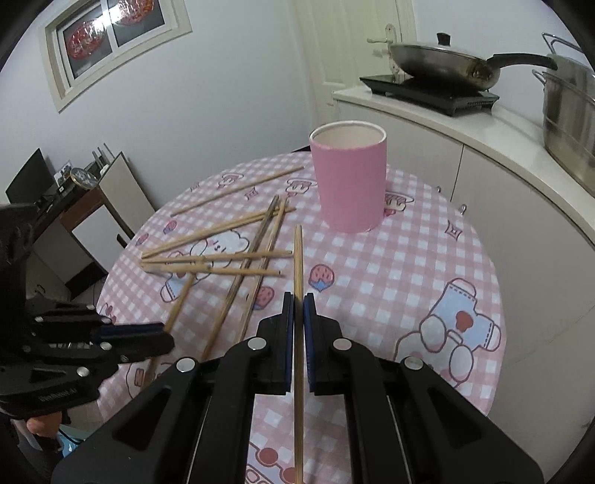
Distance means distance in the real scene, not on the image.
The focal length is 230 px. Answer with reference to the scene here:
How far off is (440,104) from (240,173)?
428 mm

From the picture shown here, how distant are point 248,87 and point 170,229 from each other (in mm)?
1398

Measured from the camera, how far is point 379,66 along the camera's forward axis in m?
0.804

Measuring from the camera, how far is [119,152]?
3.681 feet

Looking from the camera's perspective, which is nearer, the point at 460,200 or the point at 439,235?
the point at 439,235

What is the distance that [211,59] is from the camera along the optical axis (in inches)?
41.18

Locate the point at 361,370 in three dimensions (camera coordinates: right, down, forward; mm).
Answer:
(21, 41, 65)

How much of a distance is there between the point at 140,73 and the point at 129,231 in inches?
39.91

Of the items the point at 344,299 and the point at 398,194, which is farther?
the point at 398,194

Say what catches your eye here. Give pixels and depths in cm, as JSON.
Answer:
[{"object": "pink cup", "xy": [349, 178], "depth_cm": 21.2}]

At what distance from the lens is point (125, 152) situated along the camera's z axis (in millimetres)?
1152

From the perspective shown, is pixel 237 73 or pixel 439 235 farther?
pixel 237 73

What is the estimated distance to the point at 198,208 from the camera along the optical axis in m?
0.371

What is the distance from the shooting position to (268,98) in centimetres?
139.8

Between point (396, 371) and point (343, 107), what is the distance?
2.067ft

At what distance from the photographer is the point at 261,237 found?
0.289m

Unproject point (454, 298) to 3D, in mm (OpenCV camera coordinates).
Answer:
(154, 54, 180)

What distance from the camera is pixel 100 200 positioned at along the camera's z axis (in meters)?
0.735
